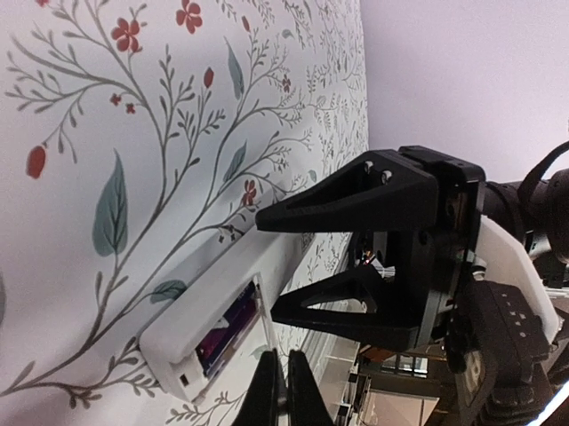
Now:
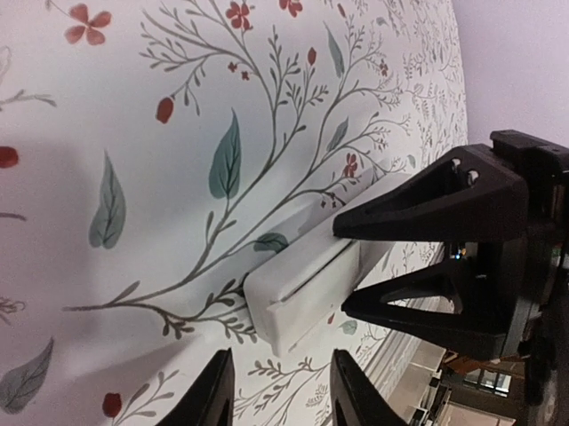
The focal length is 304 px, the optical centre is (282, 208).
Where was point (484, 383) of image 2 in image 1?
[402, 367]
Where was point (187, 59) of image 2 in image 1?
[61, 94]
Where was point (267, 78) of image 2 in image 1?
[156, 109]
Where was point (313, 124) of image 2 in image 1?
[207, 155]
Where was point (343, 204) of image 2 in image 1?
[242, 234]
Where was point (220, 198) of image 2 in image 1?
[108, 255]
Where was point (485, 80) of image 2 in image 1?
[388, 86]
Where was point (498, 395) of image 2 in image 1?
[417, 377]
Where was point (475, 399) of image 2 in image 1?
[395, 384]
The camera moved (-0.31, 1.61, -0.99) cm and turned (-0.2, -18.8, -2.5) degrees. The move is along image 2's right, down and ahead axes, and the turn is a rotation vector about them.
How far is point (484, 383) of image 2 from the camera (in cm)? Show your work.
In image 1: (402, 367)
Lens distortion: too large to triangulate
Depth by eye ≈ 291.8 cm
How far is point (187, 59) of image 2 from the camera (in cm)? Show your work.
In image 1: (61, 94)
Lens distortion: too large to triangulate
Depth by eye ≈ 8.8 cm
